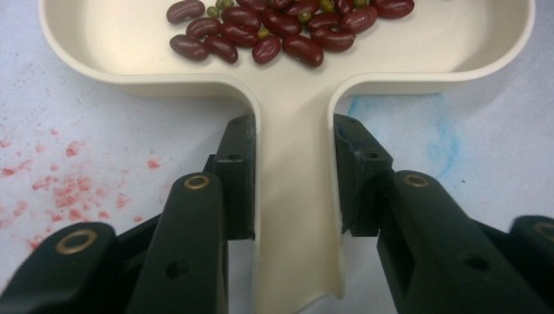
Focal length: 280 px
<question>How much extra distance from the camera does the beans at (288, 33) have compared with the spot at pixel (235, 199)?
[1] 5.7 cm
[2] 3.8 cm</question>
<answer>[2] 3.8 cm</answer>
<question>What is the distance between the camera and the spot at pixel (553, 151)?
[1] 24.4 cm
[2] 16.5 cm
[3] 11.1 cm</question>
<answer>[3] 11.1 cm</answer>
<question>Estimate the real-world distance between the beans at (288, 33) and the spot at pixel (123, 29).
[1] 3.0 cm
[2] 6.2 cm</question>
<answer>[2] 6.2 cm</answer>
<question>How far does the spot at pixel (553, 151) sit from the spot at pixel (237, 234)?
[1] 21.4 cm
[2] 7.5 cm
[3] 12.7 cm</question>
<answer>[3] 12.7 cm</answer>
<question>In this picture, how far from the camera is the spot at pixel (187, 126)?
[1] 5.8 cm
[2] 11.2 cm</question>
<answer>[2] 11.2 cm</answer>
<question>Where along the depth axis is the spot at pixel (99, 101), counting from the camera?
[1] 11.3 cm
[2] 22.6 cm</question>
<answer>[1] 11.3 cm</answer>
